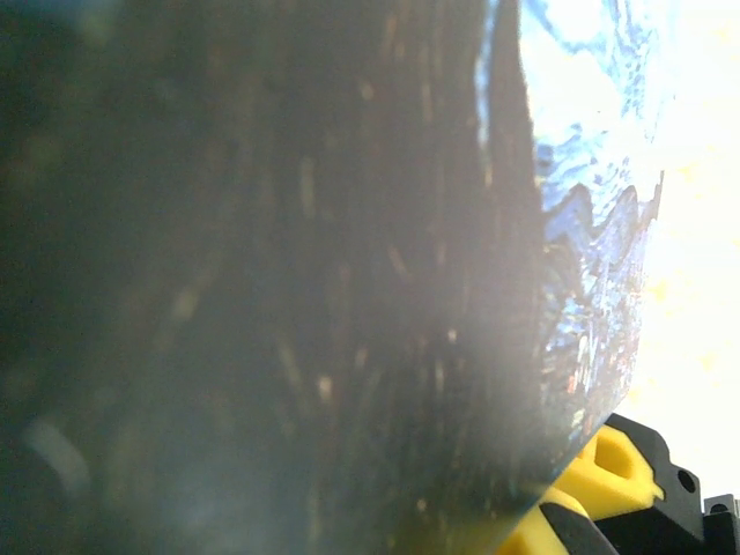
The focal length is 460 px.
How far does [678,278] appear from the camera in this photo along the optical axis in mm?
498

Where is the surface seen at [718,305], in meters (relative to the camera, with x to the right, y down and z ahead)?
(0.379, 0.029, 0.482)

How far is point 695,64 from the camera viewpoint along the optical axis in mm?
476

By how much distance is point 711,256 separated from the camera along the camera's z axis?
0.483 metres

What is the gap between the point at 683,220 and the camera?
1.613ft

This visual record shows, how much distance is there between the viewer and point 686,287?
49.5 cm

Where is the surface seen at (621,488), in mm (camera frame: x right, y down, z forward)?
(68, 55, 119)

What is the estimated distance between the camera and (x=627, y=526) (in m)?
0.124

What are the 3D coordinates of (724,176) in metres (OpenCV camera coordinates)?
(0.378, -0.107, 0.473)

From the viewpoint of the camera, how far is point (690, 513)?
0.123 metres

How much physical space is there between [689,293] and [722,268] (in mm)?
39

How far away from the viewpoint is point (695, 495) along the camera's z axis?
0.419 ft

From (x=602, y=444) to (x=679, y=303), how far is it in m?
0.464

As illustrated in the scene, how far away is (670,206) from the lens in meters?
0.496
